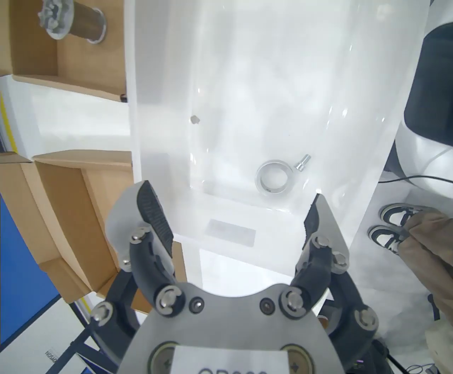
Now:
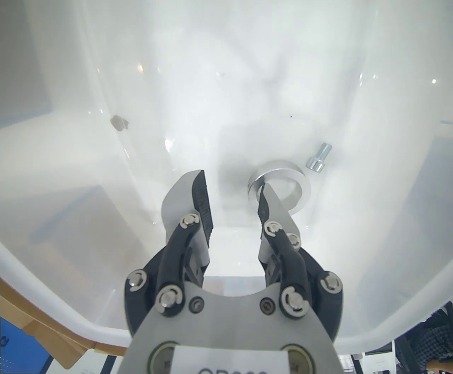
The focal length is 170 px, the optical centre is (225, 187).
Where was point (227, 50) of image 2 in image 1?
[260, 95]
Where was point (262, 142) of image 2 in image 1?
[270, 146]
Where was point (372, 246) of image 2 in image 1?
hidden
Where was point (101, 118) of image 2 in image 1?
[185, 115]
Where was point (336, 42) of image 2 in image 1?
[316, 100]
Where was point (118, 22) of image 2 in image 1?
[211, 72]
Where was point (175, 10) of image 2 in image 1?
[239, 72]
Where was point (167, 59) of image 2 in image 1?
[229, 94]
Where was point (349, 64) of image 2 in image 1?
[323, 112]
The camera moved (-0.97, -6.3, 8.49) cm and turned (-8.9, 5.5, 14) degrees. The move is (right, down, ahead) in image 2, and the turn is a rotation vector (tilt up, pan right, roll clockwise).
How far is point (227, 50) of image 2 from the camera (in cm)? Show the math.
Match in image 1: (260, 95)
Lens distortion: too large to triangulate
Depth by eye ≈ 10.0 cm
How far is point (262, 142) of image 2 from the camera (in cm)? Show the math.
Match in image 1: (270, 146)
Lens distortion: small
With the camera's turn undone = (270, 146) rotated by (8.9, -5.5, -14) degrees = (240, 110)
Disparity in y = 110 - 142 = -32 px
Pixels from centre = 110 - 187 = -77 px
Depth = (focal length · move down - pixels from centre · move ahead) / disparity = (170 · (-6.3) - (-77) · 8.49) / (-32) = (-1071 - (-653.73)) / (-32) = -417.27 / (-32) = 13.0 cm
